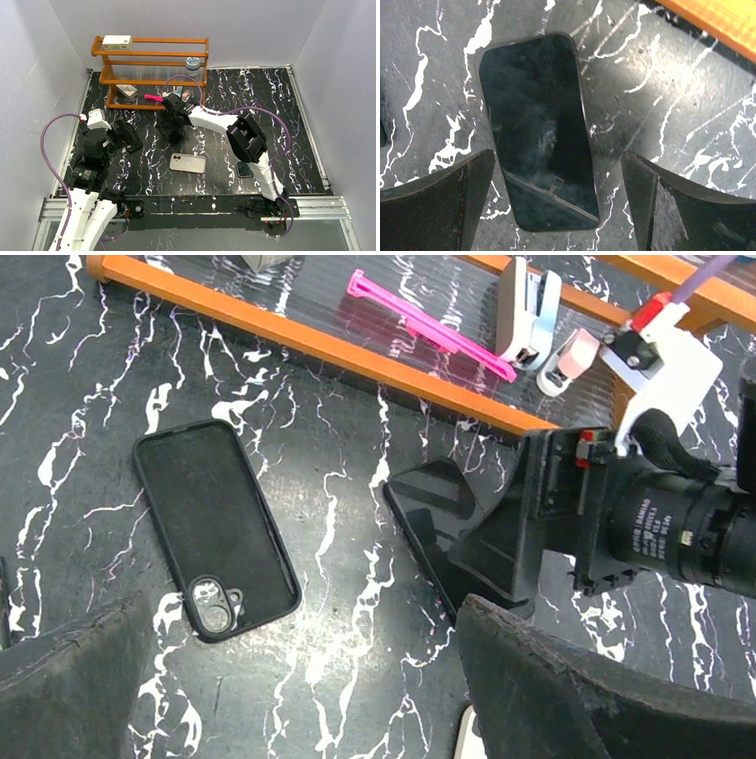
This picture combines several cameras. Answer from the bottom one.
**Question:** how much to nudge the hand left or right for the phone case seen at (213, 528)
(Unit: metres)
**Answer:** 0.065 m to the left.

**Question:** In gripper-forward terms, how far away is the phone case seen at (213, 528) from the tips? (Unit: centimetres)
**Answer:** 15.4 cm in the pointing direction.

